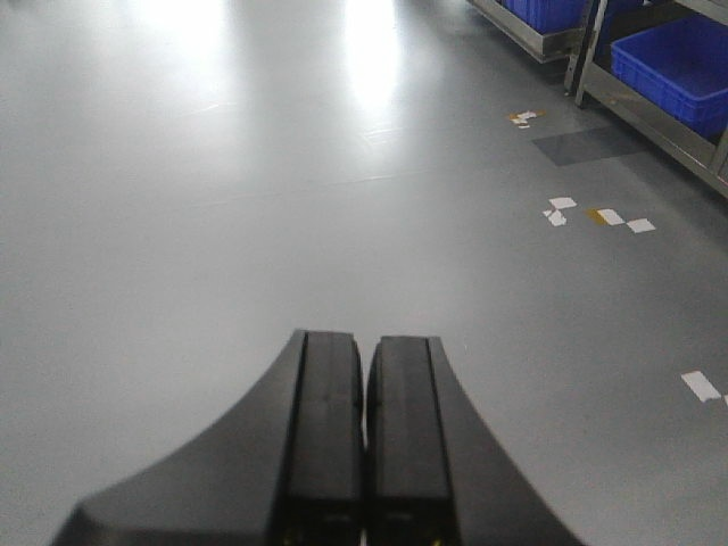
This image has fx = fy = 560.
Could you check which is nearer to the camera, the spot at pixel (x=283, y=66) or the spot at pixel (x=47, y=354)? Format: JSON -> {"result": "spot at pixel (x=47, y=354)"}
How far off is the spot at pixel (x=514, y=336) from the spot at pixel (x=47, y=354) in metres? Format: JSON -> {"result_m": 1.09}
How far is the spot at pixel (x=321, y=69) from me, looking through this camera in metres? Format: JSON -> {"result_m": 2.54}
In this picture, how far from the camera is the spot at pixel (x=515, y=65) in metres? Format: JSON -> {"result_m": 2.45}
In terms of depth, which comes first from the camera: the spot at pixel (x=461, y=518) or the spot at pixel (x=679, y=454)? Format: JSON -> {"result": "spot at pixel (x=461, y=518)"}
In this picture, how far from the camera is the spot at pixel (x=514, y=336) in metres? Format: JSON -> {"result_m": 1.31}
